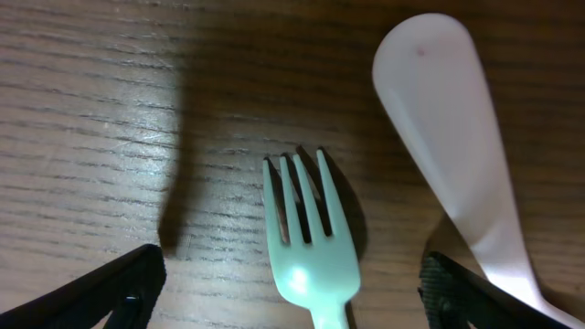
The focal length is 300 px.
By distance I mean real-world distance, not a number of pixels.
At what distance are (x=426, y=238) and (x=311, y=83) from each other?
0.06 m

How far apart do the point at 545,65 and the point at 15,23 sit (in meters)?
0.13

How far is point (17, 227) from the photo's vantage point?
0.323 feet

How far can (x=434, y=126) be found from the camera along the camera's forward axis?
7.7cm

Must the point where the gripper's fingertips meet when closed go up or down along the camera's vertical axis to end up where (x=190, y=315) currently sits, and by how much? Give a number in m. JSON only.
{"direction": "down", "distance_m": 0.025}

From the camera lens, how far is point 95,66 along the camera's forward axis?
74 millimetres

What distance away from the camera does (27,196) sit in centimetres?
9.3

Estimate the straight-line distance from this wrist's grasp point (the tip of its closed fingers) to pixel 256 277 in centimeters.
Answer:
1.6

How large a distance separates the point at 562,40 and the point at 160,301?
0.475ft

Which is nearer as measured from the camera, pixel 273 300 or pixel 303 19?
pixel 303 19

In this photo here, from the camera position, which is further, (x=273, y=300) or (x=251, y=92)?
(x=273, y=300)

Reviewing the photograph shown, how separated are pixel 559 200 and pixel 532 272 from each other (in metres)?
0.03

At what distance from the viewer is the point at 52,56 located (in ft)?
0.24

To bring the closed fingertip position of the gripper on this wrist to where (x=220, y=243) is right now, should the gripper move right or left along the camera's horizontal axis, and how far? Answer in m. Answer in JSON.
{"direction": "left", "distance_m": 0.023}

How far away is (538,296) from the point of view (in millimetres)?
100

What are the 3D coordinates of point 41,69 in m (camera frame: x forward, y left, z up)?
(0.075, 0.064, 0.024)

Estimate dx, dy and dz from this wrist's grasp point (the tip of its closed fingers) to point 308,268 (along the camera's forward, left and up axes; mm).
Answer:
(-10, -5, 5)

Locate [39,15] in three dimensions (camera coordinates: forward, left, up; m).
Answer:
(0.069, 0.059, 0.035)

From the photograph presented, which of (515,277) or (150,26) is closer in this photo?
(150,26)

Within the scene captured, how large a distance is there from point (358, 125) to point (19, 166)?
0.329 ft

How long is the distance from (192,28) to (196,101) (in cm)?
1.8

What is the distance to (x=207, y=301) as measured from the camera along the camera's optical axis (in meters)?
0.11

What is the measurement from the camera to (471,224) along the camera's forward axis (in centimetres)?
9.0

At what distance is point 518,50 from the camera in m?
0.07

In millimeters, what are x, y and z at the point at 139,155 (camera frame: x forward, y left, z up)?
(85, 43, 2)
